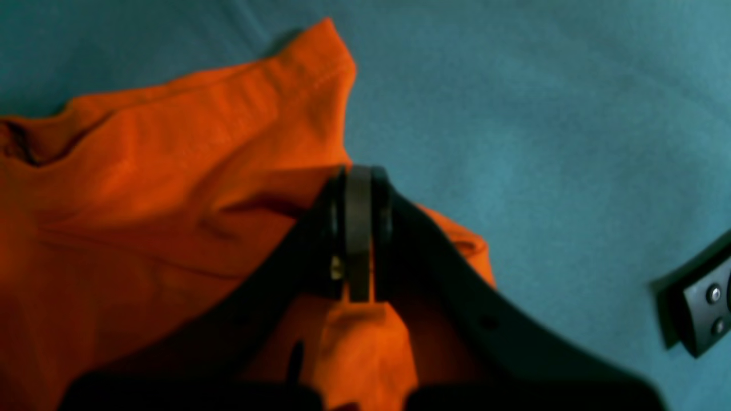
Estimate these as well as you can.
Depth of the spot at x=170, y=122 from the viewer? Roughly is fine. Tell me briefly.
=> The spot at x=170, y=122 sits 11 cm from the camera.
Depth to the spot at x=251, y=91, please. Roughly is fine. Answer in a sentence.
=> The camera sees the spot at x=251, y=91 at a depth of 11 cm.
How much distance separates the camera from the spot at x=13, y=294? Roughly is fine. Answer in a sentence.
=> The camera sees the spot at x=13, y=294 at a depth of 11 cm.
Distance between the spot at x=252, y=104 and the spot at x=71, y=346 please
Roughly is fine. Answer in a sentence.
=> As the crow flies, the spot at x=252, y=104 to the spot at x=71, y=346 is 11 cm.
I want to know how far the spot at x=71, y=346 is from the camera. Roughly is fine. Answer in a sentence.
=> The distance between the camera and the spot at x=71, y=346 comes out to 11 cm.
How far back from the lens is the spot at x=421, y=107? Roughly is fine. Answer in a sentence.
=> Along the camera's viewing axis, the spot at x=421, y=107 is 12 cm out.
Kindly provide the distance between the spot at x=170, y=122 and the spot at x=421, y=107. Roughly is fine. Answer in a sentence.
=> distance from the spot at x=170, y=122 to the spot at x=421, y=107 is roughly 9 cm
